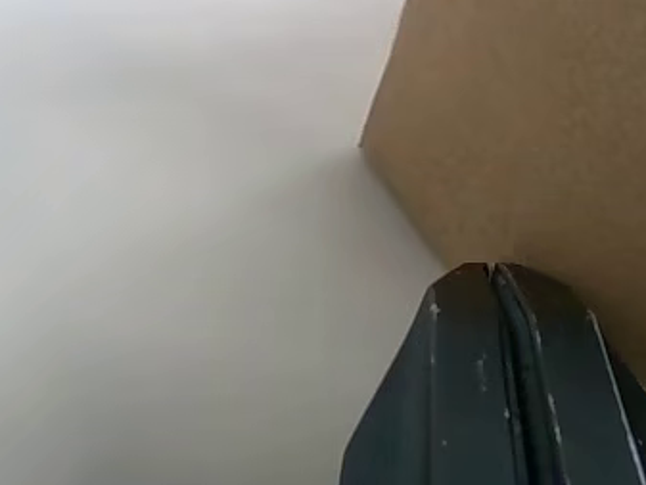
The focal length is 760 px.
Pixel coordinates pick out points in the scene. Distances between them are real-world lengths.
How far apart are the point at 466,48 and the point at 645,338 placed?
0.129 ft

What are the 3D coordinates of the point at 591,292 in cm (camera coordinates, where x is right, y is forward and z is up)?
(3.0, 8.1, -0.6)

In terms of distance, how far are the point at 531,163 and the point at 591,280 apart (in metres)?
0.01

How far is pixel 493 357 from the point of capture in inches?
2.58

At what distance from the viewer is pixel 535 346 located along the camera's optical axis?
0.07 m

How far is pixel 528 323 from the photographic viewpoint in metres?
0.07

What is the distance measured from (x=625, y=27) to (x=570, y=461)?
4.0cm

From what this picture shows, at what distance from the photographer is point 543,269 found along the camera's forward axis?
0.09 metres

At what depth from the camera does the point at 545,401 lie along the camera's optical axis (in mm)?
60

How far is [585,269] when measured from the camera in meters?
0.08

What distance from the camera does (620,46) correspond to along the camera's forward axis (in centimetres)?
6.9

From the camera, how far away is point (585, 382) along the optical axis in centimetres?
6.2

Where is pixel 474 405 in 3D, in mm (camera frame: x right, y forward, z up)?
(12, 61, -13)

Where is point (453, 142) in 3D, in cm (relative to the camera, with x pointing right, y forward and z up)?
(1.7, 9.8, 1.3)

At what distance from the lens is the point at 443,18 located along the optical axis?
91mm

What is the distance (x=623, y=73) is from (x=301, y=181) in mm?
59
